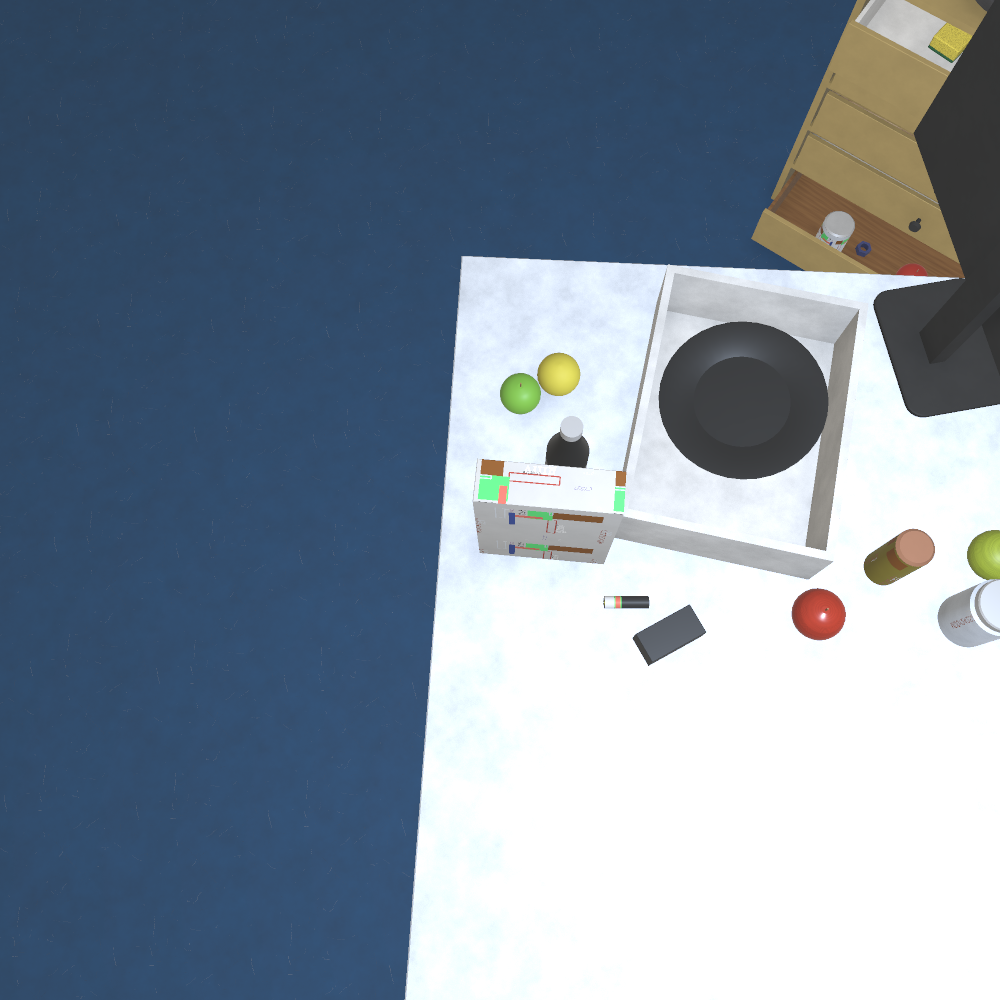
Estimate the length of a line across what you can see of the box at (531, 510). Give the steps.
Physical size ≈ 18.5 cm
Edge pixels: (473, 505), (621, 518)
Size in the image = √((621 - 473)² + (518 - 505)²) = 149 px
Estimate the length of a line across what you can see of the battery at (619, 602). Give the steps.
Physical size ≈ 6.5 cm
Edge pixels: (603, 602), (648, 602)
Size in the image = 648 - 603 = 45 px
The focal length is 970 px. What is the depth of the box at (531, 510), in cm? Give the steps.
Distance from the camera = focal length × physical size / size in the image = 970 × 18.5 / 149 = 120.4 cm
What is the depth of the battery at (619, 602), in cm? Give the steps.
Distance from the camera = focal length × physical size / size in the image = 970 × 6.5 / 45 = 140.1 cm
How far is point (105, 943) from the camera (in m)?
2.044
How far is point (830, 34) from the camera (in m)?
2.681
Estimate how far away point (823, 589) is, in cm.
138.9
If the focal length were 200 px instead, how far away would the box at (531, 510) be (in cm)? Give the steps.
Distance from the camera = focal length × physical size / size in the image = 200 × 18.5 / 149 = 24.8 cm
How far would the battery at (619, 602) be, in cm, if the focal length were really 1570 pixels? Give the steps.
Distance from the camera = focal length × physical size / size in the image = 1570 × 6.5 / 45 = 226.8 cm
